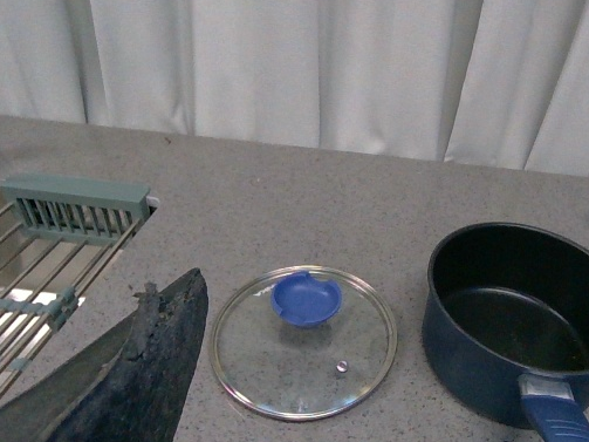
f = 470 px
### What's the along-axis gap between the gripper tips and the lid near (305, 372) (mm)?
192mm

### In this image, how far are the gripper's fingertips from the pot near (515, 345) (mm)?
374mm

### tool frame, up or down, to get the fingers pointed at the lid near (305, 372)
down

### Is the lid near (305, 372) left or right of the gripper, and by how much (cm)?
left 5cm

